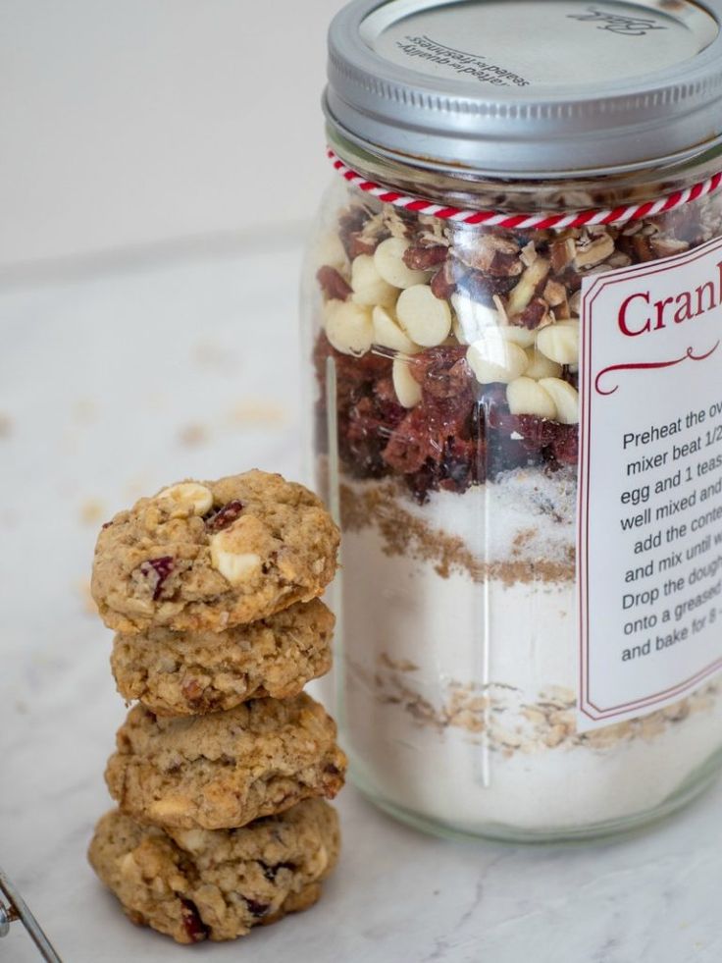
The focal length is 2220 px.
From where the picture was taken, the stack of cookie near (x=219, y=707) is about 19.7 inches away.
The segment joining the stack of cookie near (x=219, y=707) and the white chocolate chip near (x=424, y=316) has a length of 3.9 inches.
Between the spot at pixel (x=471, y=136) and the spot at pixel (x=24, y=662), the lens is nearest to the spot at pixel (x=471, y=136).
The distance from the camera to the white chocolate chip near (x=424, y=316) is 19.5 inches.
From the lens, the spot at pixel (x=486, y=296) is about 19.4 inches away.
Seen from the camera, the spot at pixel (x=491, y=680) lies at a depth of 20.8 inches.
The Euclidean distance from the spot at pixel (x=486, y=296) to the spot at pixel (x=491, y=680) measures 3.8 inches.
